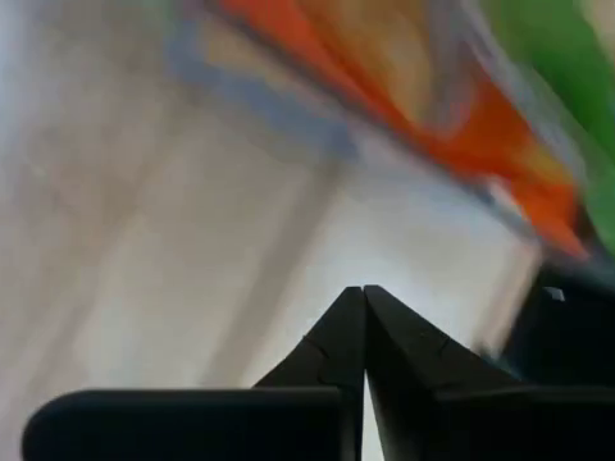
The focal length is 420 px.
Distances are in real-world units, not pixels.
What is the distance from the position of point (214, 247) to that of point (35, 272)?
0.05 meters

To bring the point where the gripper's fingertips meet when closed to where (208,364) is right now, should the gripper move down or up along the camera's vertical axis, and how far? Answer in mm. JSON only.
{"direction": "down", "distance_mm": 28}

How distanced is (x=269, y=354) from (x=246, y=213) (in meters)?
0.06

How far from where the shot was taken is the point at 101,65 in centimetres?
12.1

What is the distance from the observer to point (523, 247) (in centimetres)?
22.0

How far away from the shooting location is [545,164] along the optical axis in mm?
181

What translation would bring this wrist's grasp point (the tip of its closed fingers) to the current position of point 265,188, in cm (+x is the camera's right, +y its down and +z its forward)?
(-3.1, -3.5, 4.0)

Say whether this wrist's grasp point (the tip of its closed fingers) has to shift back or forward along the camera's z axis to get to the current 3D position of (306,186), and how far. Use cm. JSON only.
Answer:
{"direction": "forward", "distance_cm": 4.7}

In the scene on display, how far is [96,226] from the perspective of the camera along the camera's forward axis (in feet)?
0.41

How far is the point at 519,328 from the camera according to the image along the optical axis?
0.22 m

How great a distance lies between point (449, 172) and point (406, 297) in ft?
0.20

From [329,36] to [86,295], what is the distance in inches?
4.69

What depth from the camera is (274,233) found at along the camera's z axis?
0.502ft

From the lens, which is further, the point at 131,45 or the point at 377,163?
the point at 377,163

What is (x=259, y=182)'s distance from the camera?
148 mm

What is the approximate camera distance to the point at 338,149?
0.524 feet

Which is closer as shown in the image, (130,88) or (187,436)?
(187,436)

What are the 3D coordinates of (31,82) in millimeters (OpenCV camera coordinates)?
(-74, -40, 114)

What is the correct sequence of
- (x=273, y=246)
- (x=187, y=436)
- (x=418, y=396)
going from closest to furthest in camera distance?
(x=187, y=436) → (x=418, y=396) → (x=273, y=246)

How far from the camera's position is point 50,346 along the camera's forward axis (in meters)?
0.13

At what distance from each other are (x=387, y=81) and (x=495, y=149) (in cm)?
5.8

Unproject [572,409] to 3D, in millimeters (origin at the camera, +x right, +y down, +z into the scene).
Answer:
(22, 15, 33)

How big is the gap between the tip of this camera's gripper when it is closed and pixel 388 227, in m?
0.07

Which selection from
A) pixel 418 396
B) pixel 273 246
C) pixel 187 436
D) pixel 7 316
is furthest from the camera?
pixel 273 246

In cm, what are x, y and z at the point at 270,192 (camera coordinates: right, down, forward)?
(-1.3, -1.3, 15.0)

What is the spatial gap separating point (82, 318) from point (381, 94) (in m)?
0.13

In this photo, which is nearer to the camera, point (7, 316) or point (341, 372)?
point (341, 372)
